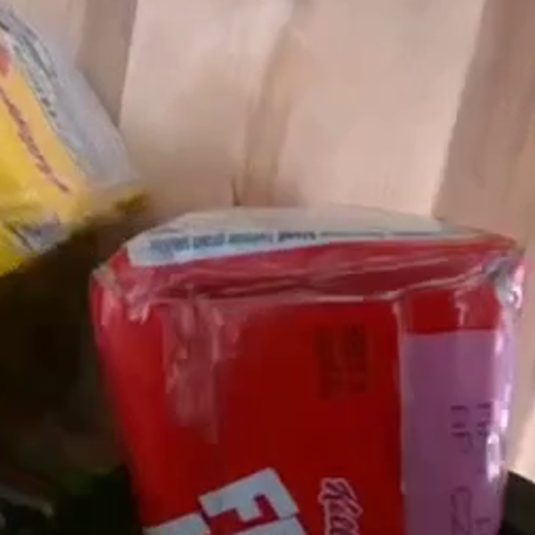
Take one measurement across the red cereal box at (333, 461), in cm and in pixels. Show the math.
Physical size ≈ 3.8 cm
Edge pixels: (128, 461), (504, 461)
Size in the image = 504 - 128 = 376 px
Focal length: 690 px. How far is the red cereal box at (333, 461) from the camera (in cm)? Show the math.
Depth = focal length · physical size / size in the image = 690 · 3.8 / 376 = 7.0 cm
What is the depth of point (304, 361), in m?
0.067
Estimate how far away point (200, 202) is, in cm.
18.6
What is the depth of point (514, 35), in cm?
18.0
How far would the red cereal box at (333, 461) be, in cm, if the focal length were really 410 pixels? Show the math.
Depth = focal length · physical size / size in the image = 410 · 3.8 / 376 = 4.1 cm
